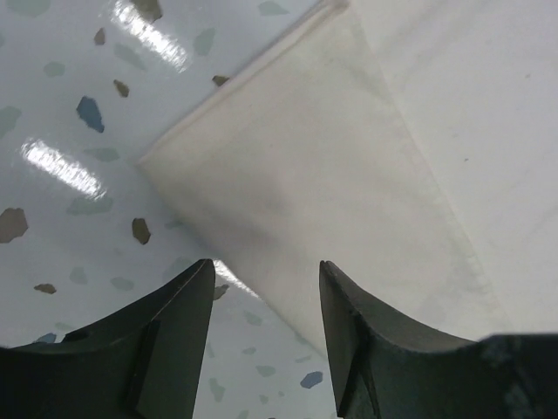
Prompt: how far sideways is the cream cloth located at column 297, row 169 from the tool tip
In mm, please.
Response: 16 millimeters to the right

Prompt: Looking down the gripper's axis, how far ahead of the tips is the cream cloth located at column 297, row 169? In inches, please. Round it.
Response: 2 inches

